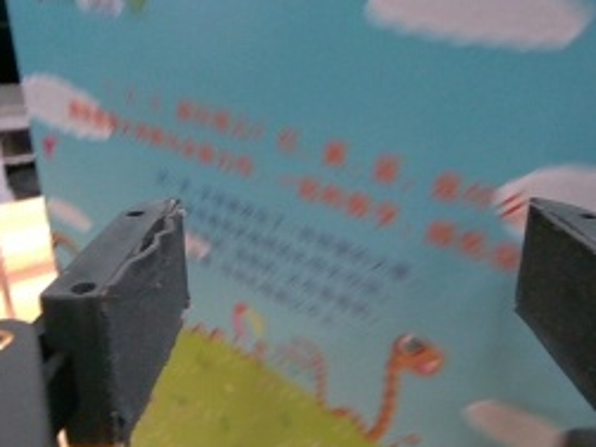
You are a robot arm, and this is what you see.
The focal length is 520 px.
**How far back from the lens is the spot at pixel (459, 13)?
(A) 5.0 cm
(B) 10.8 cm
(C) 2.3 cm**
B

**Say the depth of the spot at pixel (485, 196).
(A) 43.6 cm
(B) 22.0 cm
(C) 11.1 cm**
C

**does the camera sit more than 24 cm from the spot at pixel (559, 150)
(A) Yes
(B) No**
B

